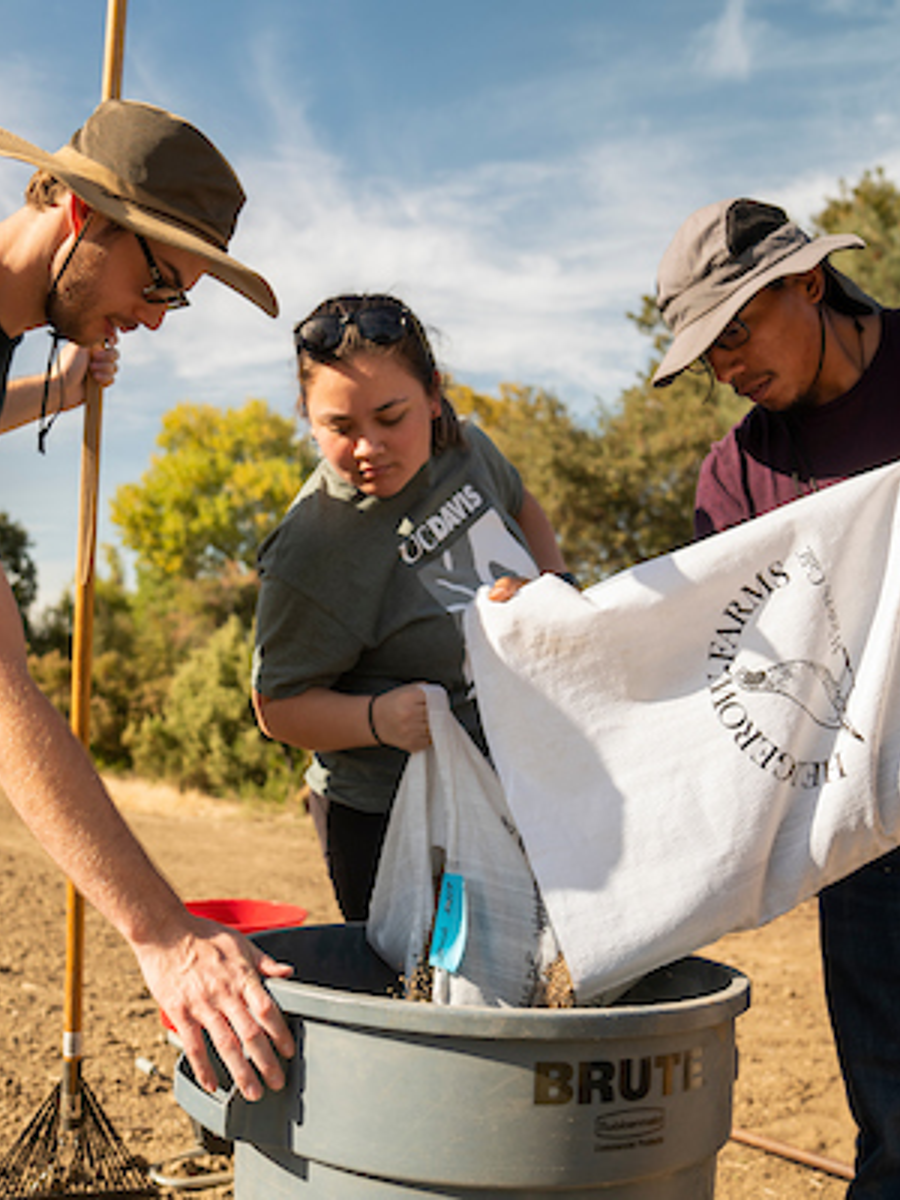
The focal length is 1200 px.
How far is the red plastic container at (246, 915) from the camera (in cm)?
249.3
